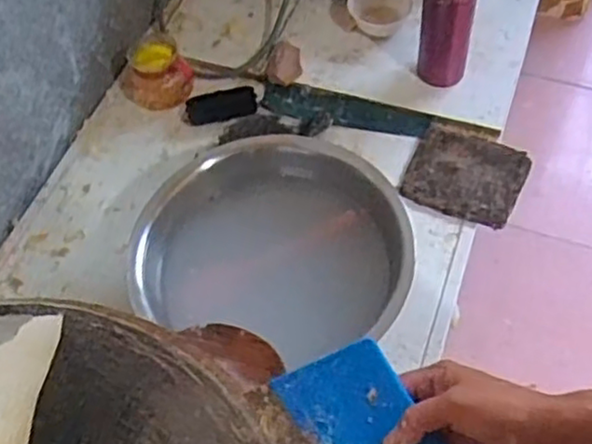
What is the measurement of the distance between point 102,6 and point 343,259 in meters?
0.565

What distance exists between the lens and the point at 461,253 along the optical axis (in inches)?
38.00

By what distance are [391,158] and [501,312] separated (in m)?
0.591

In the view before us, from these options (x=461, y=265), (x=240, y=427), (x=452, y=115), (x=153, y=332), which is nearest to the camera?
(x=240, y=427)

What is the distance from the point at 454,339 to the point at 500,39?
62.3cm

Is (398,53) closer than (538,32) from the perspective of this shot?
Yes

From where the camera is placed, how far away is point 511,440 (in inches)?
18.31

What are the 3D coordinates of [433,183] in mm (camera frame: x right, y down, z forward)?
(204, -57, 1012)

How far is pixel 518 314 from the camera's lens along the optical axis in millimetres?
1470

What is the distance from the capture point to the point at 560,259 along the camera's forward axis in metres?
1.549

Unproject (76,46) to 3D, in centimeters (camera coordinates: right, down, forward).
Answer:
(-33.1, -26.6, 106.8)

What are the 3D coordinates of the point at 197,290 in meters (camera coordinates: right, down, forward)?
(-0.127, 0.088, 0.896)

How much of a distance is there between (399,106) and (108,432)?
2.316 feet

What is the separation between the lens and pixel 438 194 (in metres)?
1.001

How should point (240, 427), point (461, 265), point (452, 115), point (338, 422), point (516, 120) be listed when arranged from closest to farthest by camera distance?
point (338, 422), point (240, 427), point (461, 265), point (452, 115), point (516, 120)

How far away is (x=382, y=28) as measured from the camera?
1136 mm

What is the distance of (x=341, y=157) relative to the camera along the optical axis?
2.971 ft

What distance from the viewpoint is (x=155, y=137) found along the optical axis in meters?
1.116

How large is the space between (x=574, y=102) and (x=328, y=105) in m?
0.974

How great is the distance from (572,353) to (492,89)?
0.638 metres

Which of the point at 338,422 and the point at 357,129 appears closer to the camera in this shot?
the point at 338,422

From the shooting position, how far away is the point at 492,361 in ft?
4.624

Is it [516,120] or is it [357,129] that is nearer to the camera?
[357,129]
